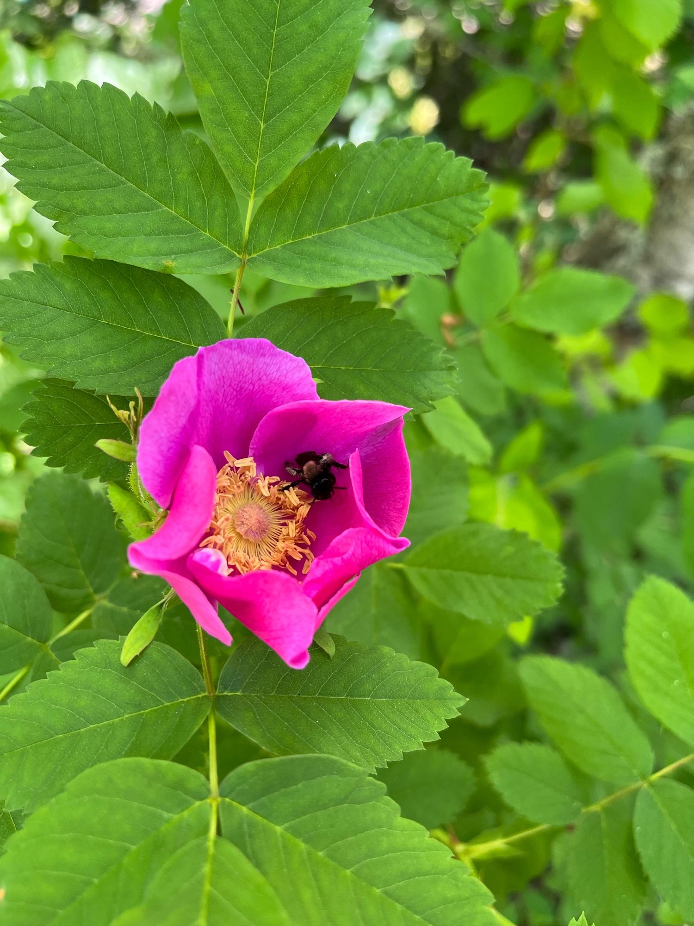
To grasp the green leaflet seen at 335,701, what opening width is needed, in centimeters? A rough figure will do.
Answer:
Maybe 2 centimeters.
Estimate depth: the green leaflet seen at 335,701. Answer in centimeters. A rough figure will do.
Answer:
16 centimeters, roughly.
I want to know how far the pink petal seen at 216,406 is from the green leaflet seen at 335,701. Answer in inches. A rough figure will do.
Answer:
The distance is about 2 inches.
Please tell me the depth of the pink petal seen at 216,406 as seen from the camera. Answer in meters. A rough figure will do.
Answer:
0.17 meters.
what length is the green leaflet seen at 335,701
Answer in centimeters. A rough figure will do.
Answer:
It's 4 centimeters long.
